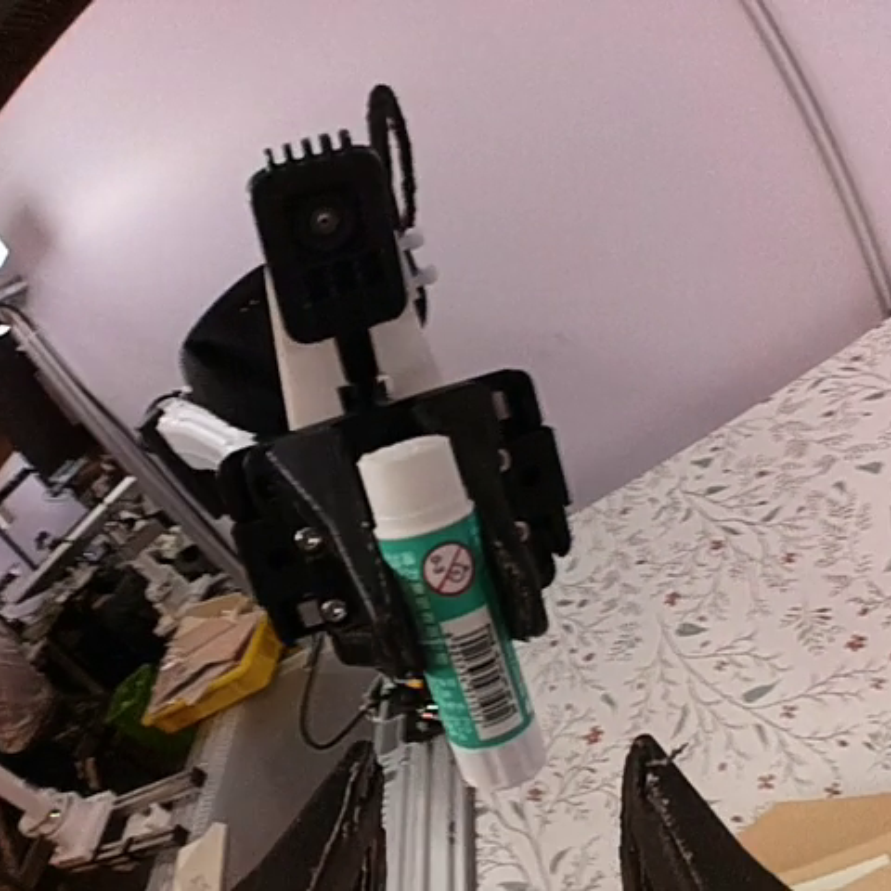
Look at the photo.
<question>How distant is the envelope at (806,839) from the gripper fingertips? Answer in a sentence.</question>
<answer>It's 389 millimeters.</answer>
<question>How distant is the glue stick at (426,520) from the gripper fingertips? Answer in a sentence.</question>
<answer>It's 44 millimeters.</answer>
<question>How distant is the white cap at (413,483) from the gripper fingertips? Answer in a sentence.</question>
<answer>It's 50 millimeters.</answer>
